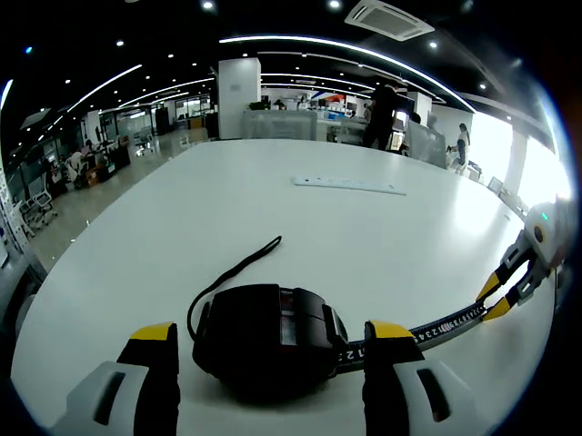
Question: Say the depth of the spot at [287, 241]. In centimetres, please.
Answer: 24.9 centimetres

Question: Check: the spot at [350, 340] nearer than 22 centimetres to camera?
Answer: yes

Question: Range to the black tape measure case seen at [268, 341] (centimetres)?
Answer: 7.1 centimetres

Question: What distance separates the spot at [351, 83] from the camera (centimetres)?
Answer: 470.7 centimetres

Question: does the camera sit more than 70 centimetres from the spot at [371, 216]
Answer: no

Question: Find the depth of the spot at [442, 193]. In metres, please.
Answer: 0.447 metres

